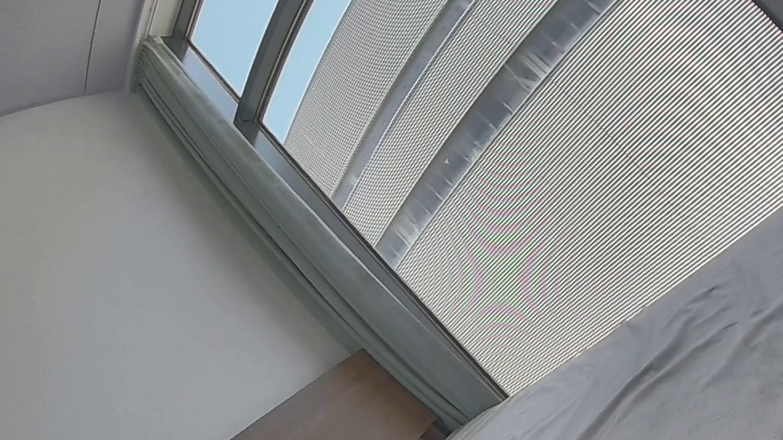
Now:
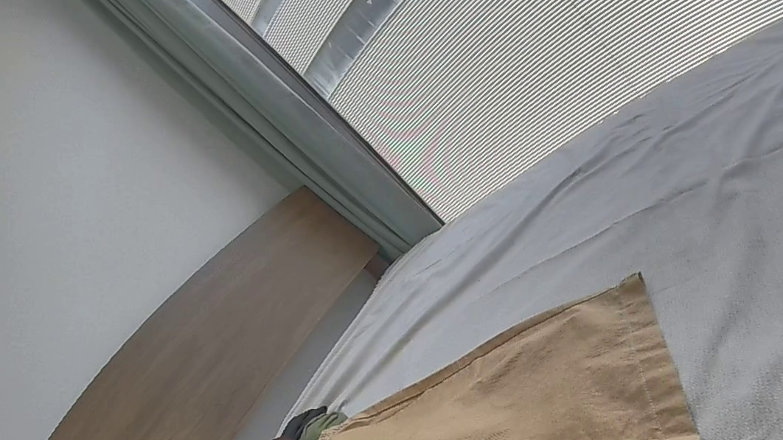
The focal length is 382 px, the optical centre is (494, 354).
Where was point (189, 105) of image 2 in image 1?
[261, 258]
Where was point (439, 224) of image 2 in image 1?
[500, 398]
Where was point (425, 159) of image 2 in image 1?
[486, 331]
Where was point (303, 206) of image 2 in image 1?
[361, 370]
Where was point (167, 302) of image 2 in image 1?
out of view
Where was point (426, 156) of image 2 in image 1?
[487, 328]
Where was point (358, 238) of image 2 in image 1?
[416, 407]
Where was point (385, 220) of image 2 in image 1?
[444, 393]
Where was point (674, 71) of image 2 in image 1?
[746, 225]
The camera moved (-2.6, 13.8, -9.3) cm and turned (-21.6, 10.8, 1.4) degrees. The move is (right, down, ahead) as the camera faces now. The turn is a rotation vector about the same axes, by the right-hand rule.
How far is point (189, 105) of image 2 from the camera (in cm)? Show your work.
Same point in image 1: (261, 258)
Lens distortion: too large to triangulate
Depth ≈ 106.4 cm
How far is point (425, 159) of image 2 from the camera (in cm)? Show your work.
Same point in image 1: (486, 331)
Lens distortion: too large to triangulate
Depth ≈ 121.8 cm
